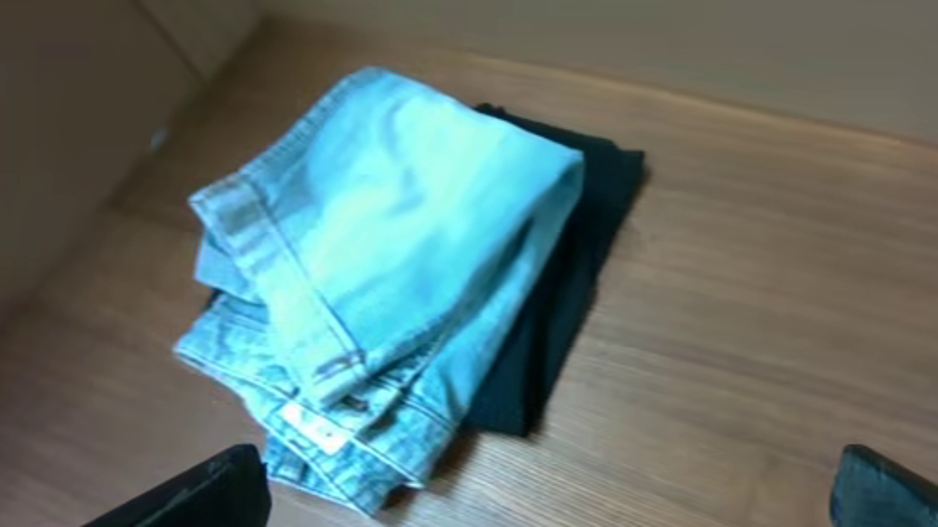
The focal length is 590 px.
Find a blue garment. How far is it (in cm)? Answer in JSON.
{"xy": [384, 225], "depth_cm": 41.6}
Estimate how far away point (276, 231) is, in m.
0.422
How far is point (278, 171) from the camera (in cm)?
43.2
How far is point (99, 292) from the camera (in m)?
0.512
